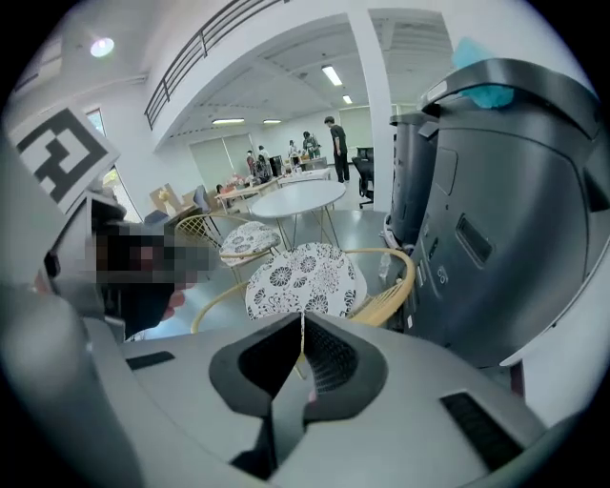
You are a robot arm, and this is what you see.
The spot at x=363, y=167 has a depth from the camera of 68.1 inches.
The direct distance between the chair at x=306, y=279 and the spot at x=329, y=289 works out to 3.9 inches.
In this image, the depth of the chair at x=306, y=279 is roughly 19.4 inches.
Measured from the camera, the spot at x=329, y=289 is 16.7 inches away.
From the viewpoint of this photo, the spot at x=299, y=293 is 17.8 inches away.
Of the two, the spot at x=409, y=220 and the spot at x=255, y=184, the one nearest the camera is the spot at x=409, y=220.
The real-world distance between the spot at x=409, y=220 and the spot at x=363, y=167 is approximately 48.8 inches.
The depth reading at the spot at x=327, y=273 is 18.8 inches.
